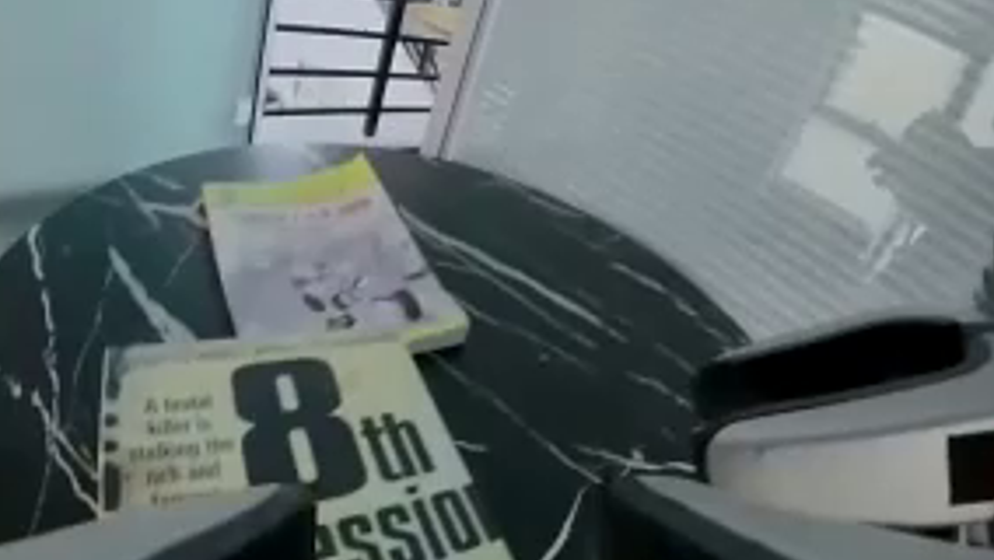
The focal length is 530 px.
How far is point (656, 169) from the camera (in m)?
0.717
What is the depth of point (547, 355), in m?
0.461
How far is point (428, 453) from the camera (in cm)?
24.8
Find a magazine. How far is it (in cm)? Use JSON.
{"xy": [313, 253], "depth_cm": 46.3}
